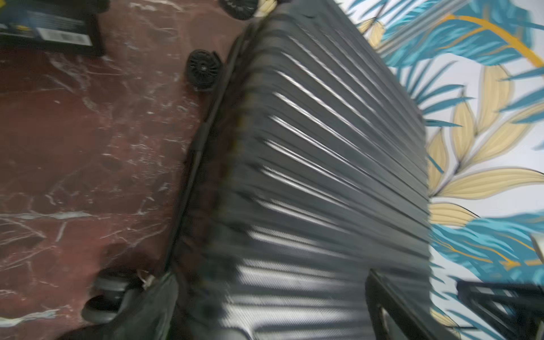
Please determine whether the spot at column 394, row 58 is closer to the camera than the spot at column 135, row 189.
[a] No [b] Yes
[a] No
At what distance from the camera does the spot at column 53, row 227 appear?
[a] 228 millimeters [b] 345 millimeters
[a] 228 millimeters
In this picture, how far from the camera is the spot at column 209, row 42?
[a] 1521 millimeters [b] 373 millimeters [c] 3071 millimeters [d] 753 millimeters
[b] 373 millimeters
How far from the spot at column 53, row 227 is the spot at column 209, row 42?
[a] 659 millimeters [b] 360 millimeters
[b] 360 millimeters
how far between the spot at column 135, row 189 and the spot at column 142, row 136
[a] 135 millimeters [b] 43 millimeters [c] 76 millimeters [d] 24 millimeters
[c] 76 millimeters
